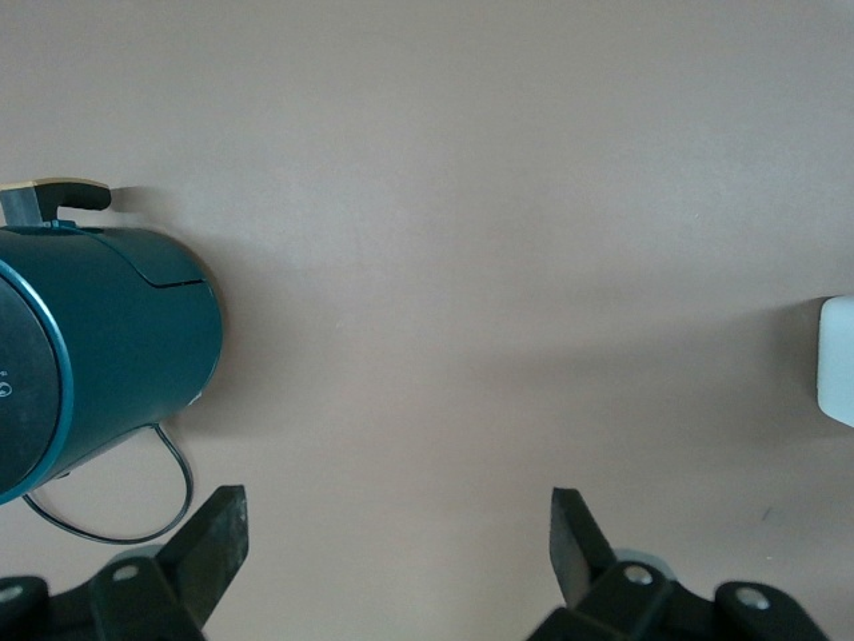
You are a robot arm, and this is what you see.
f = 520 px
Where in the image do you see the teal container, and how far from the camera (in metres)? (107, 346), 0.407 metres
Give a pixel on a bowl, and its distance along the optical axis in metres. I can't tell, because I don't see any bowl.
